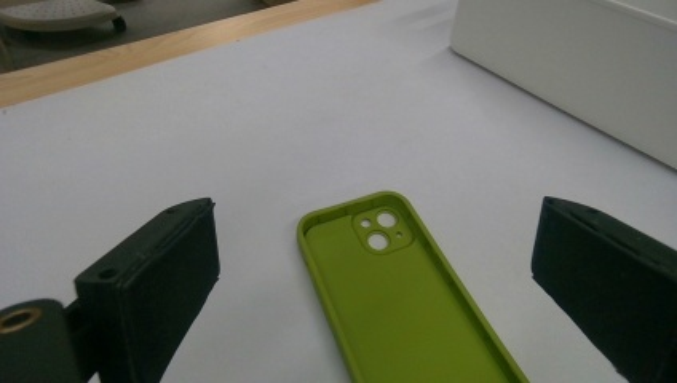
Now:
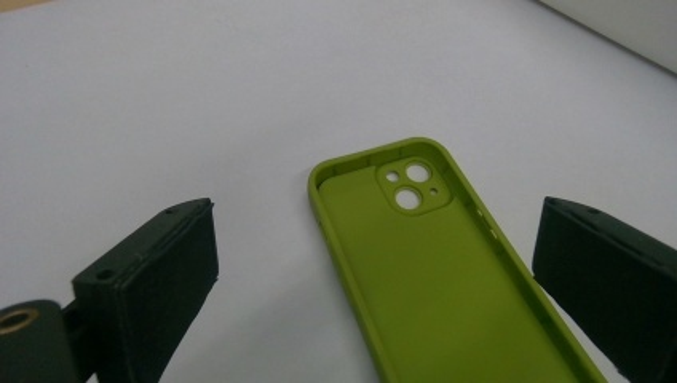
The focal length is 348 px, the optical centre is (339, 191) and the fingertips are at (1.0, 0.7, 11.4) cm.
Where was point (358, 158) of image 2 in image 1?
[337, 209]
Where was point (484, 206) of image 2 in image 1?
[438, 247]
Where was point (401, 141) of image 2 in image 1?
[373, 194]
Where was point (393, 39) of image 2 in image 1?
[367, 108]
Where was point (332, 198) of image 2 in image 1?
[316, 242]
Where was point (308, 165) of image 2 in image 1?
[297, 215]
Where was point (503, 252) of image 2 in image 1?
[453, 284]
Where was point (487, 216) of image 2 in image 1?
[440, 255]
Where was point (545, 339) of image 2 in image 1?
[485, 353]
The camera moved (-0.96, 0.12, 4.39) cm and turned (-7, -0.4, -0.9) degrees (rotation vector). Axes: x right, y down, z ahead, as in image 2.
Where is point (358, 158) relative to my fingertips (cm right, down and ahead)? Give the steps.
Match in image 1: (337, 209)
Lens distortion: small
Without the rotation = (337, 209) rotated by (7, 0.4, 0.9) degrees = (339, 166)
Parallax in x = 339 − 358 = -19 px
Pixels from centre = 339 − 339 = 0 px
Depth = (focal length × move right − pixels from centre × move ahead) / parallax = (348 × (-0.96) − 0 × 4.39) / (-19) = (-334.08 − 0) / (-19) = -334.08 / (-19) = 17.6 cm
Right of the camera = (x − centre x) × depth / focal length = (358 − 339) × 17.6 / 348 = 1.0 cm
Down from the camera = (y − centre y) × depth / focal length = (158 − 191) × 17.6 / 348 = -1.7 cm
From the fingertips = (right, down, depth) − fingertips = (1.0, -1.7, 17.6) − (1.0, 0.7, 11.4) = (0.0, -2.4, 6.2) cm
Between the fingers? no
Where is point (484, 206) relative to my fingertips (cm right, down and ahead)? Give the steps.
Match in image 1: (438, 247)
Lens distortion: small
Without the rotation = (438, 247) rotated by (7, 0.4, 0.9) degrees = (439, 206)
Parallax in x = 439 − 484 = -45 px
Pixels from centre = 439 − 339 = 100 px
Depth = (focal length × move right − pixels from centre × move ahead) / parallax = (348 × (-0.96) − 100 × 4.39) / (-45) = (-334.08 − 439) / (-45) = -773.08 / (-45) = 17.2 cm
Right of the camera = (x − centre x) × depth / focal length = (484 − 339) × 17.2 / 348 = 7.2 cm
Down from the camera = (y − centre y) × depth / focal length = (206 − 191) × 17.2 / 348 = 0.7 cm
From the fingertips = (right, down, depth) − fingertips = (7.2, 0.7, 17.2) − (1.0, 0.7, 11.4) = (6.2, 0.0, 5.8) cm
Between the fingers? no
